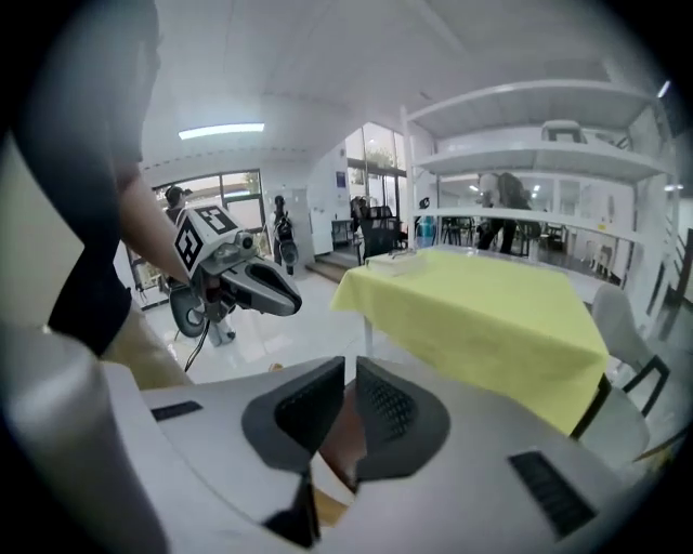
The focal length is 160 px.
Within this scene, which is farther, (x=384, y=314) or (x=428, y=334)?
(x=384, y=314)

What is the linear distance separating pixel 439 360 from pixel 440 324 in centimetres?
12.6

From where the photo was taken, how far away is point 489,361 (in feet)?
0.987

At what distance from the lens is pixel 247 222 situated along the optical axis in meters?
3.761

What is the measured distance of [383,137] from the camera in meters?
5.167

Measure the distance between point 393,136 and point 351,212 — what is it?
4.087m

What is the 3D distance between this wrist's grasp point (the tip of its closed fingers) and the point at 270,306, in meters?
0.124

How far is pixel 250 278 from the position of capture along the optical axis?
19.8cm

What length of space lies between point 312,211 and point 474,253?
3672 millimetres

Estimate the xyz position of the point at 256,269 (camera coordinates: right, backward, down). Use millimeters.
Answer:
(-146, -234, -13)

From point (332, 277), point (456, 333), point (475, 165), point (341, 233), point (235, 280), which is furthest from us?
point (341, 233)

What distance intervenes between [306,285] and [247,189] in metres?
3.128

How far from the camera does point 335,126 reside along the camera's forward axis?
254.5 cm

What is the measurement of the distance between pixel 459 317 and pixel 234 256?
0.478m

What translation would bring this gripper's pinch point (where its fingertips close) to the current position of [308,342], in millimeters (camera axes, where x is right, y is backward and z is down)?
(-393, -1375, 562)

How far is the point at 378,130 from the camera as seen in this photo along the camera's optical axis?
495.7 cm

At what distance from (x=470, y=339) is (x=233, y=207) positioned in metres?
4.936

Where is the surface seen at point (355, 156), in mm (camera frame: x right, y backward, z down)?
(198, -4842, -4181)

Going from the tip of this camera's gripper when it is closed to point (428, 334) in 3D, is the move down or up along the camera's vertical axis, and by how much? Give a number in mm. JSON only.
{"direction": "down", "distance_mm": 114}

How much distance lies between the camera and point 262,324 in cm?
179.9

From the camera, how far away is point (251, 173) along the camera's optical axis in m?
3.452

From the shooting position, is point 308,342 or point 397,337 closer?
point 397,337

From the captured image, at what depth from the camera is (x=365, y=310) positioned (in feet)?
2.149

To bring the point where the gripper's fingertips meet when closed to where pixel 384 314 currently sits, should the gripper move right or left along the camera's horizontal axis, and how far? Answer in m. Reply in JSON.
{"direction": "right", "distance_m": 0.132}

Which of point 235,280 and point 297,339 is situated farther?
point 297,339

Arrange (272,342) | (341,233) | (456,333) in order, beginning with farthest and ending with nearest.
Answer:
(341,233), (272,342), (456,333)

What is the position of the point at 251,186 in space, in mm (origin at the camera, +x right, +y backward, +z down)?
(-2552, -3561, -2390)
